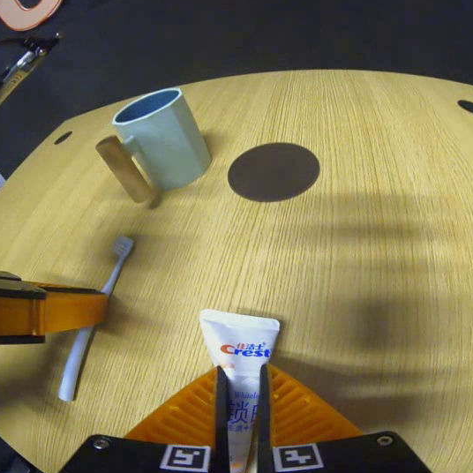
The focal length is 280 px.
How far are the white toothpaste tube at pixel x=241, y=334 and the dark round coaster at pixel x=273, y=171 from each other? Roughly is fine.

7 inches

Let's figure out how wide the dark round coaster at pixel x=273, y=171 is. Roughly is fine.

4 inches

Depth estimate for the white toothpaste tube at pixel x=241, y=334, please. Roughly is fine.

6 inches

